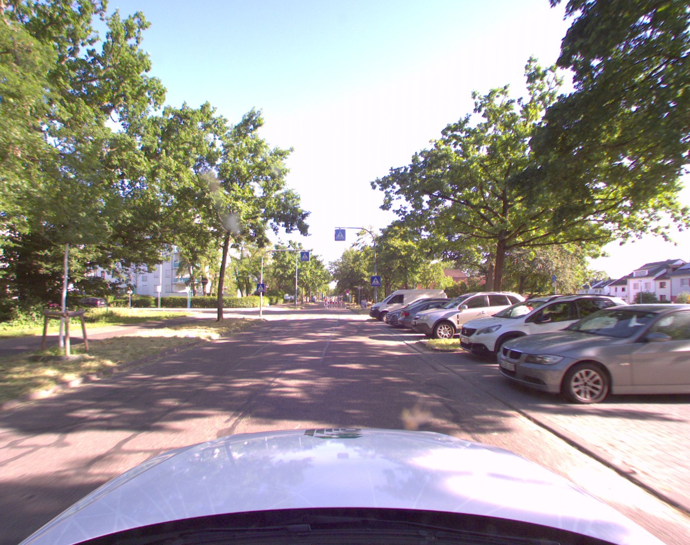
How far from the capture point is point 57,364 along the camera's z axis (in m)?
6.54

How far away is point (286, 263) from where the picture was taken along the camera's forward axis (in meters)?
58.6

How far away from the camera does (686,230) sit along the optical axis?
17.0m

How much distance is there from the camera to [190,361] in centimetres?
835

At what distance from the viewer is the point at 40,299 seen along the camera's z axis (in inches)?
699

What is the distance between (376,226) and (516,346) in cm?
3117

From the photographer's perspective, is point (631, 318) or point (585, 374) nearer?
point (585, 374)

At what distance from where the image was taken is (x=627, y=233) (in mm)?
18559

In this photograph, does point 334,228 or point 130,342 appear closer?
point 130,342

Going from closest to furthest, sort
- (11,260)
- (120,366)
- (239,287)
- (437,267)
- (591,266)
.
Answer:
(120,366)
(11,260)
(591,266)
(437,267)
(239,287)

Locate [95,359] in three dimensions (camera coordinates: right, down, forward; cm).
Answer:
(-569, 194, 745)

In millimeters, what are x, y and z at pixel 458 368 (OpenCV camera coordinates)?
(2380, 2029, 7381)

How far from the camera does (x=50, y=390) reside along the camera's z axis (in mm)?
5573

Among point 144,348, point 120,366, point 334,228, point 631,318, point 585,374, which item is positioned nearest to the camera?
point 585,374

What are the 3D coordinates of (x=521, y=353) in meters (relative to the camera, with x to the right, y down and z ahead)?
(2.79, 1.29, 5.59)

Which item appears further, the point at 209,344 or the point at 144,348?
the point at 209,344

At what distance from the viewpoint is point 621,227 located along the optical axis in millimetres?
17342

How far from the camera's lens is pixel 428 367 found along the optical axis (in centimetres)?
746

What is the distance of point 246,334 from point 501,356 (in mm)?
11365

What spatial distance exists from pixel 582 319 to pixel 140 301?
5352cm

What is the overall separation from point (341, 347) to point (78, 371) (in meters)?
6.48

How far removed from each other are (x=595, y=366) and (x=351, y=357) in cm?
494

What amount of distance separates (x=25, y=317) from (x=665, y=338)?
22.3m
